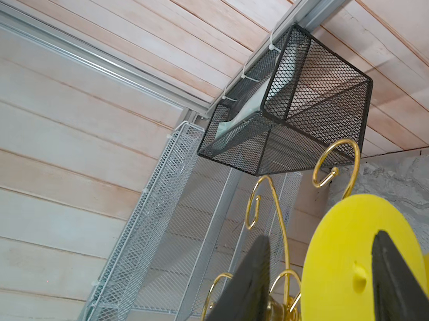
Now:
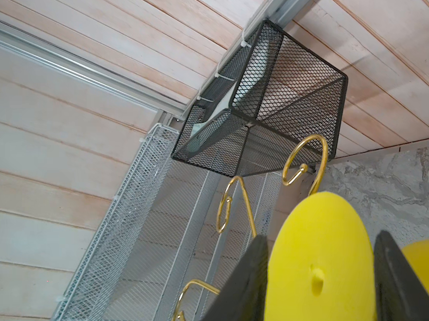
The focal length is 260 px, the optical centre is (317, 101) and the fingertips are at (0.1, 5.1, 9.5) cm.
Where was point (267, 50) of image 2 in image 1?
[296, 54]
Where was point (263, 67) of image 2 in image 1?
[292, 71]
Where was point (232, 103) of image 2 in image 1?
[263, 106]
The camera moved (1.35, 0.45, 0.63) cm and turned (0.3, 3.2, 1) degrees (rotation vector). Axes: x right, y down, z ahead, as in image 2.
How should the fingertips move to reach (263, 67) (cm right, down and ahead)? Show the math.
In image 1: (292, 71)
Lens distortion: small
Corrected for the turn = (292, 71) rotated by (-0.3, -3.2, -1) degrees = (277, 73)
Shift in x = 277 - 263 = 14 px
Pixels from centre = 277 - 317 = -40 px
Depth = (focal length * move right - pixels from centre * move ahead) / shift = (260 * 1.35 - (-40) * 0.63) / 14 = (351 - (-25.2)) / 14 = 376.2 / 14 = 26.9 cm
Right of the camera: about -5.6 cm
Down from the camera: about -3.3 cm
From the fingertips = (right, down, depth) - fingertips = (-5.6, -3.3, 26.9) - (0.1, 5.1, 9.5) = (-5.7, -8.4, 17.4) cm
Between the fingers? no
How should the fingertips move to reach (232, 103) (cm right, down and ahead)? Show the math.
In image 1: (263, 106)
Lens distortion: small
Corrected for the turn = (263, 106) rotated by (-0.3, -3.2, -1) degrees = (248, 109)
Shift in x = 248 - 232 = 16 px
Pixels from centre = 248 - 317 = -69 px
Depth = (focal length * move right - pixels from centre * move ahead) / shift = (260 * 1.35 - (-69) * 0.63) / 16 = (351 - (-43.47)) / 16 = 394.47 / 16 = 24.7 cm
Right of the camera = (x - centre x) * depth / focal length = (232 - 317) * 24.7 / 260 = -8.1 cm
Down from the camera = (y - centre y) * depth / focal length = (103 - 101) * 24.7 / 260 = 0.2 cm
From the fingertips = (right, down, depth) - fingertips = (-8.1, 0.2, 24.7) - (0.1, 5.1, 9.5) = (-8.2, -4.9, 15.2) cm
Between the fingers? no
